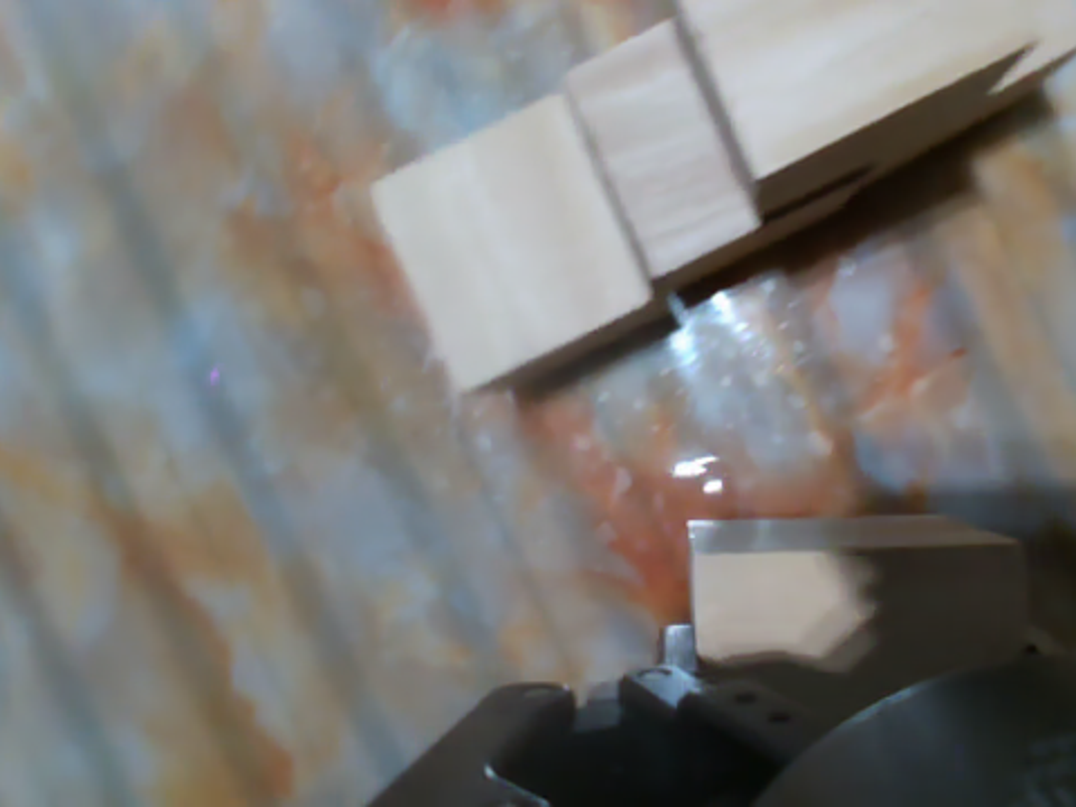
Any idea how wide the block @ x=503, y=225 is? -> 5.8 cm
